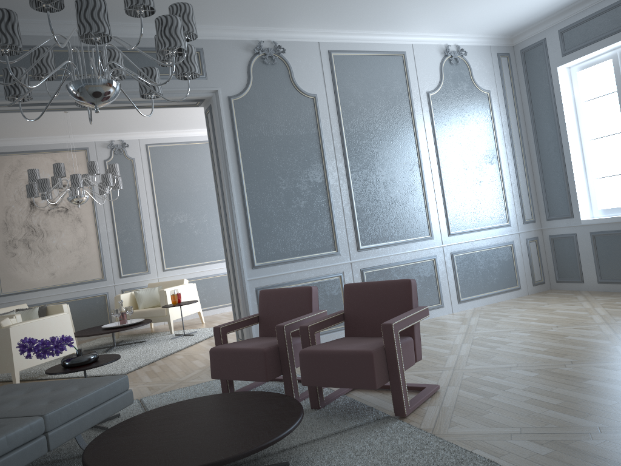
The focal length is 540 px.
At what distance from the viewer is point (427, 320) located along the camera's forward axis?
16.5 ft

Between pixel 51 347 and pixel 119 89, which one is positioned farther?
pixel 51 347

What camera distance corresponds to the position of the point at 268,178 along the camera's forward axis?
4540mm

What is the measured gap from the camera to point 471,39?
558cm

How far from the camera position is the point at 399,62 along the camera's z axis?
17.1ft

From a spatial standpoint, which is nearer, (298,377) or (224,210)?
(298,377)

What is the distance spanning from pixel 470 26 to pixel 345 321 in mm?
3533

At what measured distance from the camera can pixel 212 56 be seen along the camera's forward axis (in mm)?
4428

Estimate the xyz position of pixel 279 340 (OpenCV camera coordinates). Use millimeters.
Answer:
(-174, 661, 3053)

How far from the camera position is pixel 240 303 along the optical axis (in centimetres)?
440

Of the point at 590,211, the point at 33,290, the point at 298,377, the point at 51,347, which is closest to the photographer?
the point at 51,347

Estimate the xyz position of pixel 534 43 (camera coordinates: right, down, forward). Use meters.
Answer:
(2.33, -1.87, 5.59)

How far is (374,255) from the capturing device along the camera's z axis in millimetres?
4906

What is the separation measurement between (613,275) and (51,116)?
622cm

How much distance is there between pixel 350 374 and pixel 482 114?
151 inches

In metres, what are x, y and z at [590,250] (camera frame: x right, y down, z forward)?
(2.75, 0.26, 5.29)

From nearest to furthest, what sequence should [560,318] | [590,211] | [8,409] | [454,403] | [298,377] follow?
[8,409] → [454,403] → [298,377] → [560,318] → [590,211]

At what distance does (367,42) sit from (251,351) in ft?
10.7

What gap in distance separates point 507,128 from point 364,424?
162 inches

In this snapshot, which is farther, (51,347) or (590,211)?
(590,211)

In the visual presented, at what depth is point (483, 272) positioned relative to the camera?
5.41 metres

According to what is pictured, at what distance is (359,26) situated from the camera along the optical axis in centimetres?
485

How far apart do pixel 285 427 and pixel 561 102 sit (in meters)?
4.68
